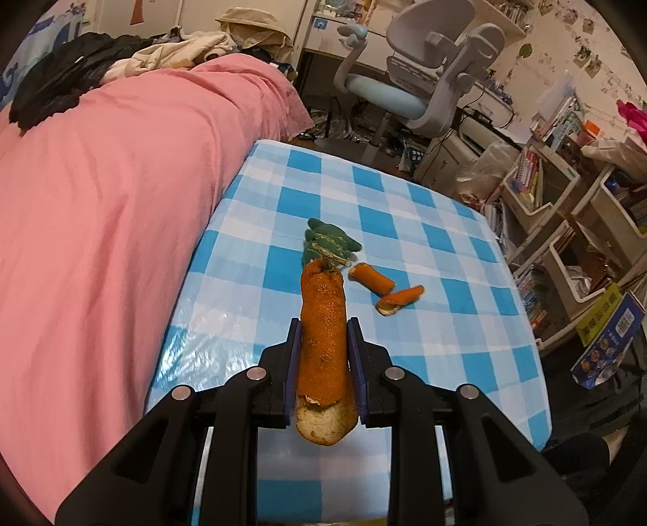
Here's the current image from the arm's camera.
### Depth to the blue checked table at (425, 332), please. I need it in millimeters. Leave out the unit.
248

### Please report the distance between the lens and the point at (415, 60). I need it in millimeters. Leave out the unit.
509

### Taking depth into account, what's the distance between the blue checked table at (425, 332) and the point at (136, 378)? I need it in millimeters. Leave out the unit.
271

### Identify whichever of the point at (420, 91) and the point at (451, 401) lies farther from the camera.
point at (420, 91)

### how far is it the point at (463, 262) to the point at (415, 60)
I need it in millimeters. Leave out the unit.
616

### does the camera sit more than 75 millimetres from the point at (384, 458)
Write 1 for yes and 0 for no.
1

### how far between the point at (384, 458) and the point at (451, 401)
I need it in millimeters. Leave out the unit.
144

